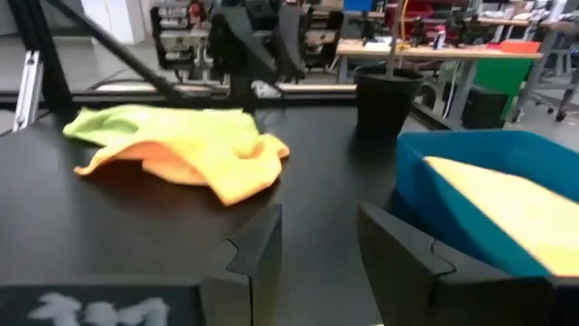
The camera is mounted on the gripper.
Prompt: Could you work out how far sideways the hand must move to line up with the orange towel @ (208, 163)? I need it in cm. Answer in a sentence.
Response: It comes to 10.4 centimeters to the left.

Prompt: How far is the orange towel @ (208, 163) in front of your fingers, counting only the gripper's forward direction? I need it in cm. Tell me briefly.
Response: Approx. 21.7 centimeters.

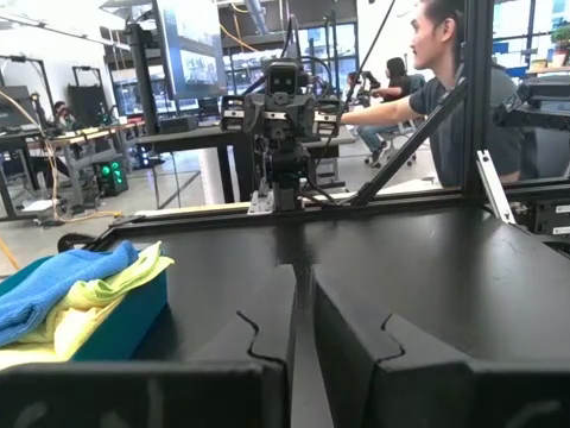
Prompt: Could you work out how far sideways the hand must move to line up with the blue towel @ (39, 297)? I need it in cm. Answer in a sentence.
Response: It comes to 21.0 centimeters to the left.

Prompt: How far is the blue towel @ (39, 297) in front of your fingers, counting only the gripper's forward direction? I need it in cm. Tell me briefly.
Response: Approx. 19.2 centimeters.

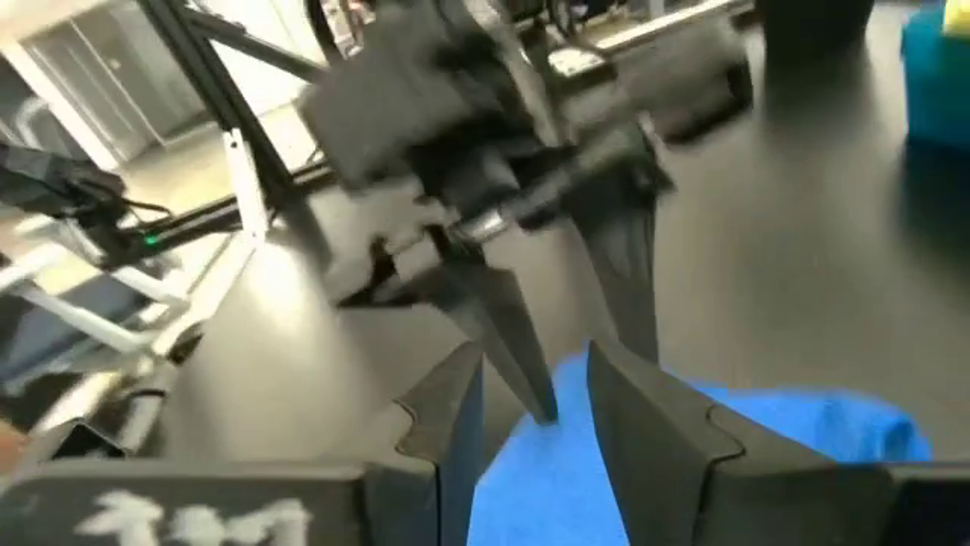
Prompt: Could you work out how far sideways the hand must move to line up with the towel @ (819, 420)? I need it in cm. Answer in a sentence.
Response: It comes to 10.2 centimeters to the right.

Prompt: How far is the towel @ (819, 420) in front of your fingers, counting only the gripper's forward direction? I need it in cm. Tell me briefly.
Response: Approx. 4.2 centimeters.

